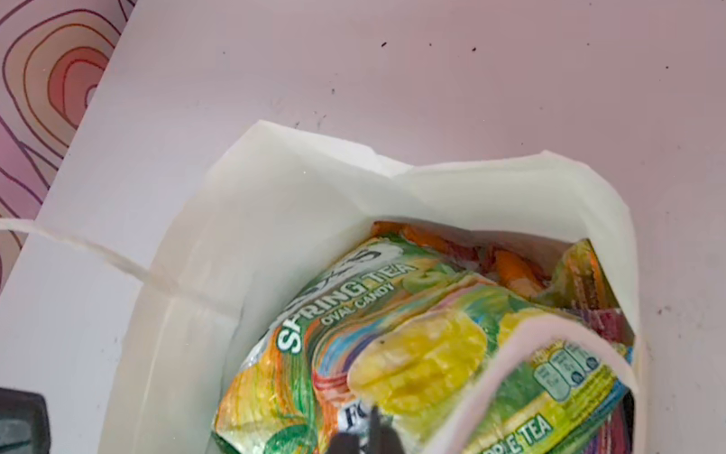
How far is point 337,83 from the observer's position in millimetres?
564

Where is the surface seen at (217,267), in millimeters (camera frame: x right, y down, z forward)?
(-60, 13, 254)

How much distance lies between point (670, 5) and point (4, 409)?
1.595ft

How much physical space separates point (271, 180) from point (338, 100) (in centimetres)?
32.3

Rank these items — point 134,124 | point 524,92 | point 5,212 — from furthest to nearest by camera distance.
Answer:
point 5,212 > point 134,124 > point 524,92

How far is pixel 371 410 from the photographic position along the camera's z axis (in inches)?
8.52

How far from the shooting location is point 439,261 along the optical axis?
10.50 inches

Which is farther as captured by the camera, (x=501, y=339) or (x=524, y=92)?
(x=524, y=92)

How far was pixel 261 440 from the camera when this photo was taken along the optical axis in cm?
23.5

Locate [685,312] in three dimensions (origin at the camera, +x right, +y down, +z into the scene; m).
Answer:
(0.200, 0.046, 0.391)

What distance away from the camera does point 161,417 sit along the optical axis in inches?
9.54

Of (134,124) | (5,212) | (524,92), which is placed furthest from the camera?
(5,212)

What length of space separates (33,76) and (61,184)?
0.14 m

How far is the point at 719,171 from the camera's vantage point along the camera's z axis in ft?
1.33

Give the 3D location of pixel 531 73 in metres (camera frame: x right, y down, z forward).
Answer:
(0.137, -0.120, 0.484)

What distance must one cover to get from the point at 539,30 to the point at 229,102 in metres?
0.32

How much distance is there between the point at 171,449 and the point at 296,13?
474 millimetres

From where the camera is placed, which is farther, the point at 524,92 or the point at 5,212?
the point at 5,212

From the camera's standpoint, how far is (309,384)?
0.23 metres

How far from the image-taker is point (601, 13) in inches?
18.73

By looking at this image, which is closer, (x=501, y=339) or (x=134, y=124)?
(x=501, y=339)

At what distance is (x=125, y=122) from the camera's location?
26.54 inches
